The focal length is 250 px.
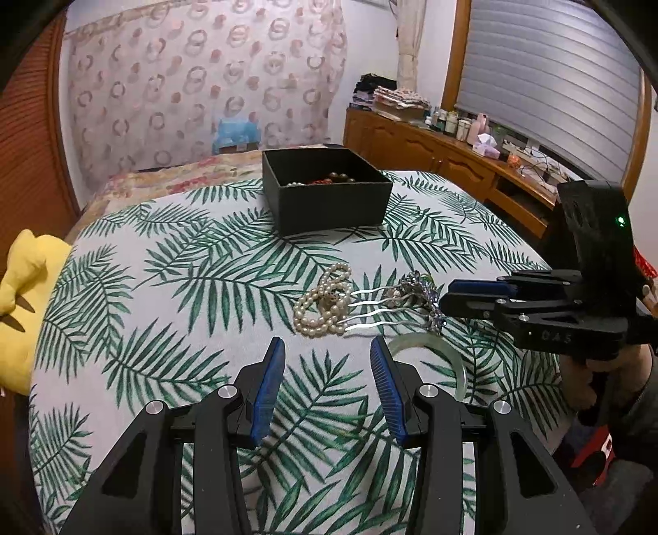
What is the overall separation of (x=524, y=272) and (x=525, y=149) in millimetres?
1674

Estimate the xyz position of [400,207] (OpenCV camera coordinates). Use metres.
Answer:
(0.102, -0.105, 0.342)

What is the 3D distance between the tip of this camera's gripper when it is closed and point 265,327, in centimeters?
7.0

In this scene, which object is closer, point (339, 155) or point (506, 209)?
point (339, 155)

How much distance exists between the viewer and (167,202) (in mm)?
298

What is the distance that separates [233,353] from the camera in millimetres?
164

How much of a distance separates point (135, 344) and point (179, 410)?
0.428 ft

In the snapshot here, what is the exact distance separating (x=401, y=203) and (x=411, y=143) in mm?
1423

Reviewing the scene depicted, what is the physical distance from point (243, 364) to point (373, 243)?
0.183 meters

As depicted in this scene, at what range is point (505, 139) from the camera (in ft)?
3.911

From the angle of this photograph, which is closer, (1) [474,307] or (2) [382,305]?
(1) [474,307]

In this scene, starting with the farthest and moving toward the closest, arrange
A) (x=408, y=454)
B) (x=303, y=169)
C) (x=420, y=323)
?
(x=303, y=169) > (x=420, y=323) > (x=408, y=454)

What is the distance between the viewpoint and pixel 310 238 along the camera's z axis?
0.264 meters

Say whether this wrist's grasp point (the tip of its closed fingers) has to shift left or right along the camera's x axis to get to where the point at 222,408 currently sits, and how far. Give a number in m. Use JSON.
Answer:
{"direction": "left", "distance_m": 0.033}

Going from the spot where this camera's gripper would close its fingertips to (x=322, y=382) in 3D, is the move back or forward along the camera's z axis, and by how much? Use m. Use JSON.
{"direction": "forward", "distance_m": 0.028}

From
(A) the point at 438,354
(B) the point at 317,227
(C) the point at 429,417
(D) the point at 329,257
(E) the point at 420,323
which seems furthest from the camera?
(B) the point at 317,227

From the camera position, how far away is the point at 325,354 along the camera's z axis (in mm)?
174

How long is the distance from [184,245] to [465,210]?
0.420 m

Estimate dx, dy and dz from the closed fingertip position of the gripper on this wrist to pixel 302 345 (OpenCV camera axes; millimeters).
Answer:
(-18, 11, 46)

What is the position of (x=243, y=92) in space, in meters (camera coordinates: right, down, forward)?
(-0.668, -1.467, 1.491)

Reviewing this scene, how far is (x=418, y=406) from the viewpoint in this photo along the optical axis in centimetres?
7.3

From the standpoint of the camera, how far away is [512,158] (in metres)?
1.076

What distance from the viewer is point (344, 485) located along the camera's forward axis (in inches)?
4.35

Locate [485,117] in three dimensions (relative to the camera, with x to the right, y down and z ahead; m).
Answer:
(0.965, -1.007, 1.099)

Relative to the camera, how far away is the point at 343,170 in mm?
350

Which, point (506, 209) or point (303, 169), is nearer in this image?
point (303, 169)
